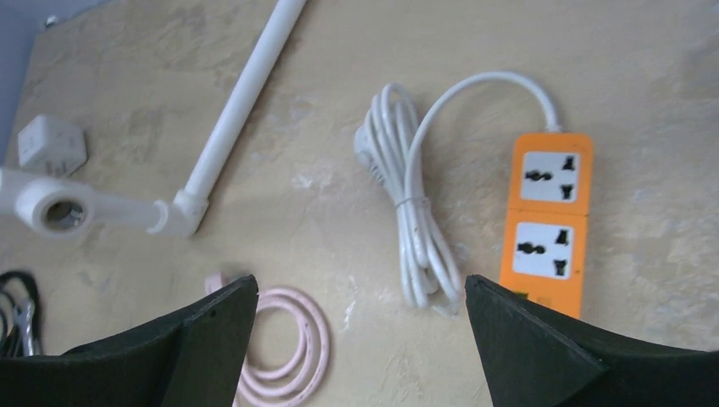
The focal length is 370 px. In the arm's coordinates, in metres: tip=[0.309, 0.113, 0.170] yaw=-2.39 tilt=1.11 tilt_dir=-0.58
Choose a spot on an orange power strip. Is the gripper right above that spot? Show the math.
Orange power strip: at (546, 222)
Where the gripper would land: (439, 285)
Error right in the picture ~ 0.074 m
Error up in the picture ~ 0.039 m
Picture right, in the arm's axes = (cos(yaw), sin(yaw)) = (cos(-2.39), sin(-2.39)) = (-0.731, -0.683)
Picture up, in the arm's axes = (-sin(yaw), cos(yaw)) = (0.683, -0.731)
Move = error right * picture right + error up * picture up = 0.074 * (-0.731, -0.683) + 0.039 * (0.683, -0.731) = (-0.027, -0.079) m
New position = tip + move = (0.309, 0.113) + (-0.027, -0.079) = (0.282, 0.034) m
Length of the move = sqrt((-0.027)**2 + (-0.079)**2) = 0.083 m
Lined up (within 0.02 m)? 0.083 >= 0.02, so no
